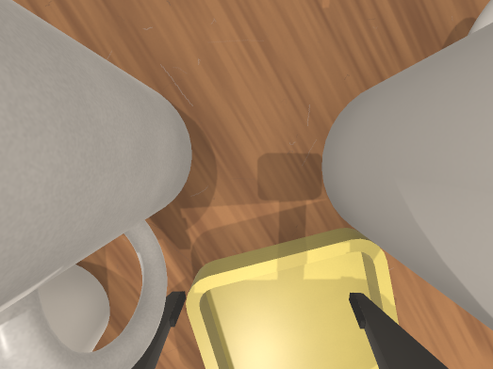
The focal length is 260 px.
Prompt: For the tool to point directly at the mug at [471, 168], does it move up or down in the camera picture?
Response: Up from the camera's view.

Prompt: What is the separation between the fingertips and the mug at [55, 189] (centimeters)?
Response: It measures 10.6 cm.

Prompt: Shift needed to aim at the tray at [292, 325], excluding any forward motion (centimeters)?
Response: Shift 1.5 cm right and 3.3 cm down.

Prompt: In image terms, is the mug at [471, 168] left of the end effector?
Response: nope

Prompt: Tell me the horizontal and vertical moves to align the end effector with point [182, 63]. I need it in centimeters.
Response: 4.3 cm left and 10.6 cm up in the end effector's frame.

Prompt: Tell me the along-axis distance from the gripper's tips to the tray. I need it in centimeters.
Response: The tray: 1.3 cm.

